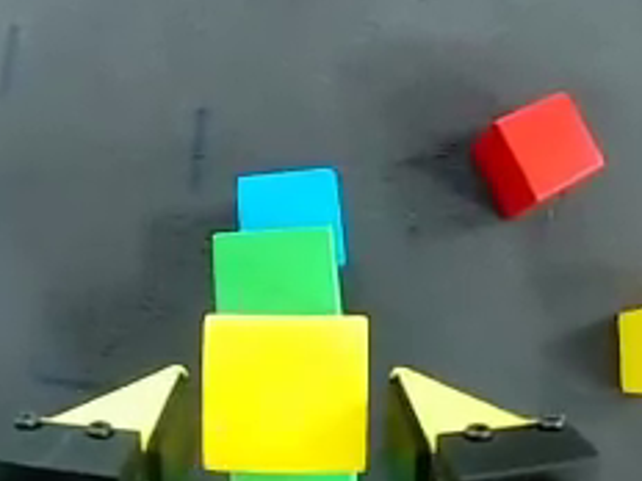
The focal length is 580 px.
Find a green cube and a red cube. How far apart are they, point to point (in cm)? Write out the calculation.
Green cube: pixel (280, 269), depth ≈ 13.7 cm
Red cube: pixel (540, 150), depth ≈ 17.7 cm
Gap in the image plane ≈ 8.9 cm
Depth gap = 17.7 − 13.7 = 4.0 cm
Distance = √(gap in the image plane² + depth gap²) = √(8.9² + 4.0²) = 9.8 cm
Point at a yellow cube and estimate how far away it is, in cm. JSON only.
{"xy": [289, 377], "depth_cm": 10.5}
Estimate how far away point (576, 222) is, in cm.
19.9
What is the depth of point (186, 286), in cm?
19.4
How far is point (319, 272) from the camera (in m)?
0.14
